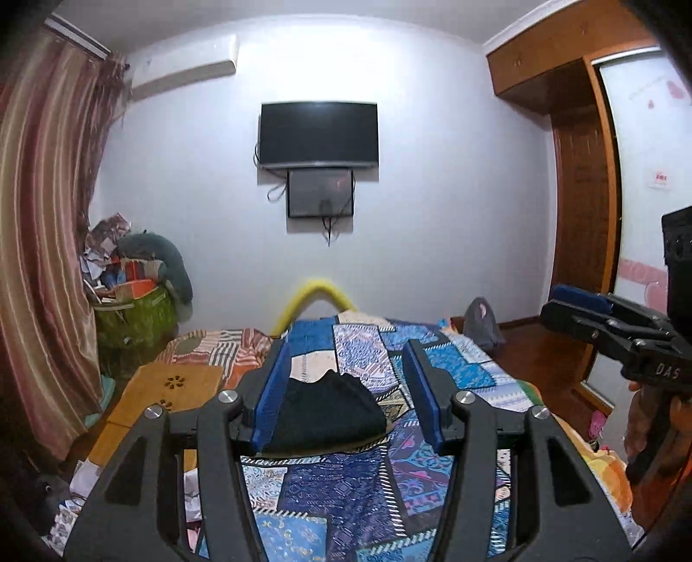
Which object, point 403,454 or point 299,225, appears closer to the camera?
point 403,454

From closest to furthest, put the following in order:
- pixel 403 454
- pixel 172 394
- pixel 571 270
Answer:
pixel 403 454
pixel 172 394
pixel 571 270

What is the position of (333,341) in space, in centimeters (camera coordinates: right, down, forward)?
(-4.6, 21.4, 88.9)

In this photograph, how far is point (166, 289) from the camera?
1452mm

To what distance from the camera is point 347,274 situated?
1755mm

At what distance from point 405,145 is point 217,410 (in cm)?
184.6

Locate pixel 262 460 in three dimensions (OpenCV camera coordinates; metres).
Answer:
(-0.179, 0.383, 0.443)

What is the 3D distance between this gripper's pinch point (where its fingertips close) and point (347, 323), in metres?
0.865

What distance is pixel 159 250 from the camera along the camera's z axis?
4.398ft

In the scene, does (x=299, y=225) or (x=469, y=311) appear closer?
(x=299, y=225)

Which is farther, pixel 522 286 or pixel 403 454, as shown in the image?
pixel 522 286

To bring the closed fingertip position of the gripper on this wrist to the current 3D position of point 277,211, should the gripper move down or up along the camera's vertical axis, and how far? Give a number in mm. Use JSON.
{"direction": "up", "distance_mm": 458}

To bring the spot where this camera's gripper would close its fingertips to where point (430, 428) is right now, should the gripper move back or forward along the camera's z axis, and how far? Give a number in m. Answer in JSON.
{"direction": "back", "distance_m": 0.058}

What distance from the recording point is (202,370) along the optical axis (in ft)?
2.604

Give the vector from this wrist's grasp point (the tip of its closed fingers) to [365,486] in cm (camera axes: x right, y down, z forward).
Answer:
(3.4, 34.9, 24.8)

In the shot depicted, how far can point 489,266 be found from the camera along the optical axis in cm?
191.7

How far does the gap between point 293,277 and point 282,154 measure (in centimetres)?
78.0

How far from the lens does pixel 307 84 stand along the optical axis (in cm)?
139.8

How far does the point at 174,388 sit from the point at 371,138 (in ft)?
5.389

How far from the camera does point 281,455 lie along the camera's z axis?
450mm

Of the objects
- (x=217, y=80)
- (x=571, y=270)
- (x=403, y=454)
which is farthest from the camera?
(x=571, y=270)

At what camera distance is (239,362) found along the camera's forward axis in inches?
38.36

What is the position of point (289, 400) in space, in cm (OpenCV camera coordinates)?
(-13.3, 28.1, 55.6)

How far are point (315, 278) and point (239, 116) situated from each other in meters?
1.212

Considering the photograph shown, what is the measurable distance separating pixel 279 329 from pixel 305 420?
4.210 feet

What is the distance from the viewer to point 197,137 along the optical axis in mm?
1373

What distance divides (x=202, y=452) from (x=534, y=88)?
243.8 cm
